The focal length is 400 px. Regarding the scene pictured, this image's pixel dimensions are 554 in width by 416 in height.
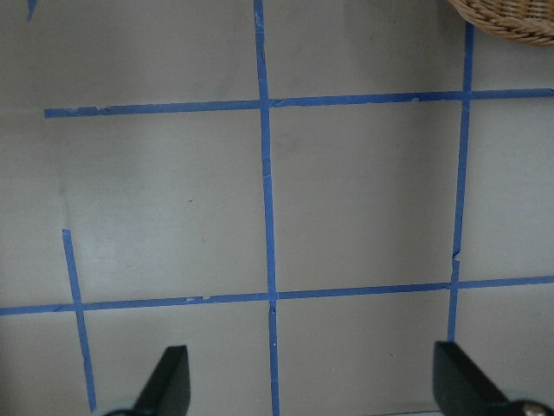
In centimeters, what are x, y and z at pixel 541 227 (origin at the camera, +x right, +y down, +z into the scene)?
(33.5, 2.3, 50.9)

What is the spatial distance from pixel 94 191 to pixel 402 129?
1.210 ft

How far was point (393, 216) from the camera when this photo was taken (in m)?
0.496

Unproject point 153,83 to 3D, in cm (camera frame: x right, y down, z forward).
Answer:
(-13.9, -14.0, 44.8)

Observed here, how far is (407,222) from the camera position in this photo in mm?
499

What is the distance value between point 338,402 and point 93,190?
16.69 inches

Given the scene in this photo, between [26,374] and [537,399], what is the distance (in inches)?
27.59

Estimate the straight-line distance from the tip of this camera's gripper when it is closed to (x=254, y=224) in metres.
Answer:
0.334

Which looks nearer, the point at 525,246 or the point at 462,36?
the point at 462,36

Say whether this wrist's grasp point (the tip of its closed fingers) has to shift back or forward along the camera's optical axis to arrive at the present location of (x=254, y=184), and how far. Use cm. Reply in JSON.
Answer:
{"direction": "forward", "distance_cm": 31.8}

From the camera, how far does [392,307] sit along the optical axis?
525 mm

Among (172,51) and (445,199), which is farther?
(445,199)

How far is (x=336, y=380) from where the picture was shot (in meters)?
0.546

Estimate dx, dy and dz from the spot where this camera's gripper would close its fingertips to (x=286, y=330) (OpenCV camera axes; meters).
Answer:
(-0.002, 0.100, 0.364)

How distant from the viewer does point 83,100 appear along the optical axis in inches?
17.68

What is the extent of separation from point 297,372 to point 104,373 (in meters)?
0.254

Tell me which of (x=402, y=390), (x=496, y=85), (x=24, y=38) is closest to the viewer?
(x=24, y=38)

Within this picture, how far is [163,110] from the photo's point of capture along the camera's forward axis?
0.455 m

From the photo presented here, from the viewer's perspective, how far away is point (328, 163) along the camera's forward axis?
1.565ft

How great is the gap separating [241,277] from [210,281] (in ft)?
0.125

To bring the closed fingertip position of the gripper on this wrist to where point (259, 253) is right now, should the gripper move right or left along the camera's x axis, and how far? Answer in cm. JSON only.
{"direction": "left", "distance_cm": 3.6}

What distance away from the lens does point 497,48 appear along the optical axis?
456 mm

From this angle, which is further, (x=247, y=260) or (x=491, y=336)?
(x=491, y=336)

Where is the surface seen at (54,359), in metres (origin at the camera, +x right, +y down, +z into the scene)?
(-0.289, 0.193, 0.516)

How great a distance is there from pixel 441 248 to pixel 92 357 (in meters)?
0.469

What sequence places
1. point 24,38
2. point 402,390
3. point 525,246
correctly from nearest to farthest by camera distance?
point 24,38 → point 525,246 → point 402,390

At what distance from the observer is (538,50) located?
0.459m
